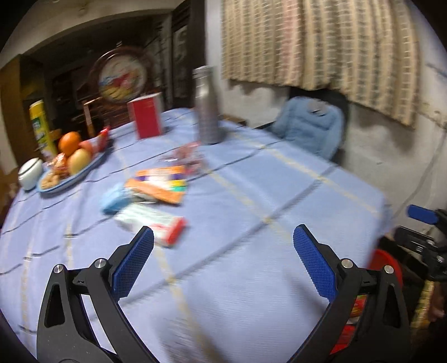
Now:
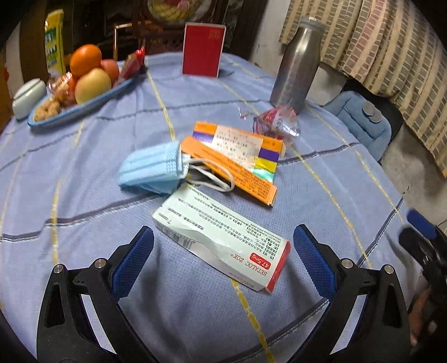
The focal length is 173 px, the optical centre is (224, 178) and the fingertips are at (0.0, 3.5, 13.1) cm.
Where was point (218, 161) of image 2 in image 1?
[147, 188]
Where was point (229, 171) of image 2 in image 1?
[154, 192]
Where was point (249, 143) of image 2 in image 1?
[166, 174]
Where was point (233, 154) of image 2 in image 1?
[157, 182]
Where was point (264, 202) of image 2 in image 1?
[173, 202]
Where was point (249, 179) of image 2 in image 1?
[166, 193]
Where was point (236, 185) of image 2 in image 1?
[157, 197]
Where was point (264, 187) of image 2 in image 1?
[175, 195]
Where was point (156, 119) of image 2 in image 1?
[121, 175]
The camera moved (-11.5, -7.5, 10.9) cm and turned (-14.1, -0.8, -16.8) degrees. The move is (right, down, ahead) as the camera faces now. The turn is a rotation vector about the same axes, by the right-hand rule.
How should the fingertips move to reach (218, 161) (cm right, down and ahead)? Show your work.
Match in image 1: (147, 188)
Lens distortion: too large to triangulate
Estimated depth ~ 16.1 cm
Right of the camera = (x - centre x) * depth / focal length = (218 - 224) * 16.1 / 173 = -0.6 cm
Down from the camera = (y - centre y) * depth / focal length = (161 - 178) * 16.1 / 173 = -1.6 cm
Offset = (right, down, depth) - fingertips = (-0.6, -1.6, 16.1) - (0.0, 3.5, 13.1) = (-0.6, -5.1, 3.0) cm
Between the fingers? no
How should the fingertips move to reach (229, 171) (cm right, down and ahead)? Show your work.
Match in image 1: (154, 192)
Lens distortion: too large to triangulate
Estimated depth ~ 16.0 cm
Right of the camera = (x - centre x) * depth / focal length = (229 - 224) * 16.0 / 173 = 0.5 cm
Down from the camera = (y - centre y) * depth / focal length = (171 - 178) * 16.0 / 173 = -0.6 cm
Offset = (right, down, depth) - fingertips = (0.5, -0.6, 16.0) - (0.0, 3.5, 13.1) = (0.5, -4.1, 2.9) cm
Between the fingers? no
